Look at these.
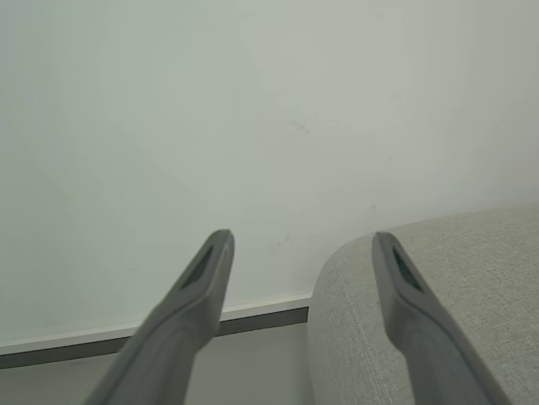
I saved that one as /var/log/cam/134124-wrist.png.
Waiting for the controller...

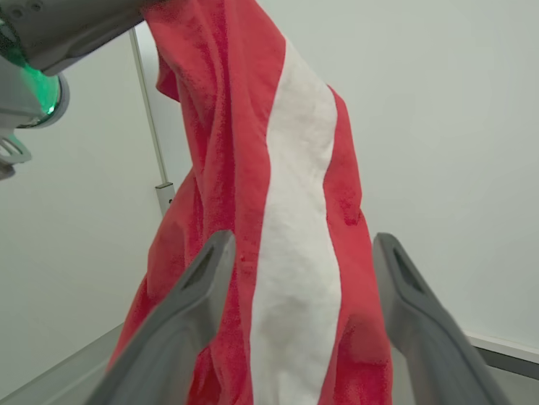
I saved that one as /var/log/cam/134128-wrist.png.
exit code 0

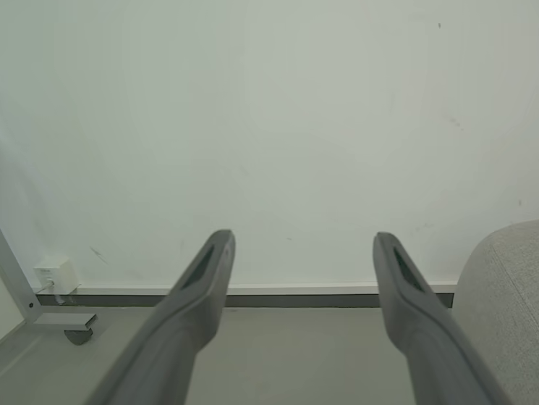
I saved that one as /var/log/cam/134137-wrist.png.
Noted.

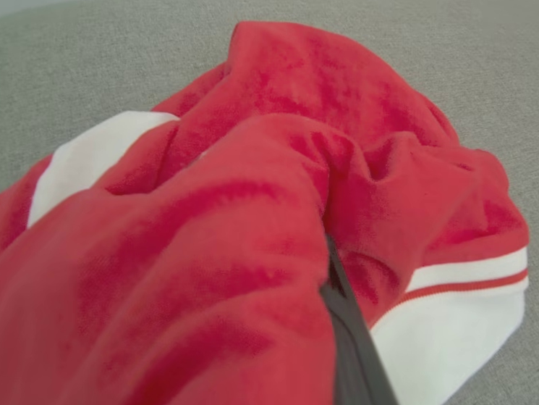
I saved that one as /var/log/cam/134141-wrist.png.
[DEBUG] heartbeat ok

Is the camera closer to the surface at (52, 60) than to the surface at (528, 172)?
No
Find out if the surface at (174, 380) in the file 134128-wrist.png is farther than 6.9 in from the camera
No
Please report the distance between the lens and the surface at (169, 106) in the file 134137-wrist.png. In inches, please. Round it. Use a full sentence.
By my estimate, the surface at (169, 106) in the file 134137-wrist.png is 30 in from the camera.
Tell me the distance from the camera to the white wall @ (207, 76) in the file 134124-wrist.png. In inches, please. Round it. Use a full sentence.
The range from the camera to the white wall @ (207, 76) in the file 134124-wrist.png is 23 in.
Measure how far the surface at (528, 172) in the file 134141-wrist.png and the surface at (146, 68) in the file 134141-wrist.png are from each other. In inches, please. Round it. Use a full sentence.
The actual distance between the surface at (528, 172) in the file 134141-wrist.png and the surface at (146, 68) in the file 134141-wrist.png is close to 10 in.
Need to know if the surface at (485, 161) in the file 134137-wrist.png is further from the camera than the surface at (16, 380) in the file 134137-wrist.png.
No
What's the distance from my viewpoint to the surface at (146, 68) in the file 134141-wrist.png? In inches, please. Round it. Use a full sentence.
The range from the camera to the surface at (146, 68) in the file 134141-wrist.png is 9 in.
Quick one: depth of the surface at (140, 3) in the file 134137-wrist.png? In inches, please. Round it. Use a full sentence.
From where the picture was taken, the surface at (140, 3) in the file 134137-wrist.png is about 28 in away.
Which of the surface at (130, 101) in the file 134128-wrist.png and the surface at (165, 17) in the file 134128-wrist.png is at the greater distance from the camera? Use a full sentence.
From the camera's viewpoint, the farther of the surface at (130, 101) in the file 134128-wrist.png and the surface at (165, 17) in the file 134128-wrist.png is the surface at (130, 101) in the file 134128-wrist.png.
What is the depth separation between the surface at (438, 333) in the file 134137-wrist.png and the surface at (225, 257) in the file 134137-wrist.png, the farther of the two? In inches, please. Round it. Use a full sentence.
Relative to the surface at (438, 333) in the file 134137-wrist.png, the surface at (225, 257) in the file 134137-wrist.png is further back by 1 in.
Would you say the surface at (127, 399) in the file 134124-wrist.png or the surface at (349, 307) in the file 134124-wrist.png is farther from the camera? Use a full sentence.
Of the surface at (127, 399) in the file 134124-wrist.png and the surface at (349, 307) in the file 134124-wrist.png, the one farther from the camera is the surface at (349, 307) in the file 134124-wrist.png.
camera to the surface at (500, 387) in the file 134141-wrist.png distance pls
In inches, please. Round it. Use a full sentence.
The range from the camera to the surface at (500, 387) in the file 134141-wrist.png is 6 in.
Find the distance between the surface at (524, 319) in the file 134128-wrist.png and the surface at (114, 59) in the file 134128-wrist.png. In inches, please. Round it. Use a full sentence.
Going straight from the surface at (524, 319) in the file 134128-wrist.png to the surface at (114, 59) in the file 134128-wrist.png covers 40 in.
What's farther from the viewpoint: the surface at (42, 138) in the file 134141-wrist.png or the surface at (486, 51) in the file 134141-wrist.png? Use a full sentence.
Given the surface at (42, 138) in the file 134141-wrist.png and the surface at (486, 51) in the file 134141-wrist.png, the farther one from the lens is the surface at (486, 51) in the file 134141-wrist.png.
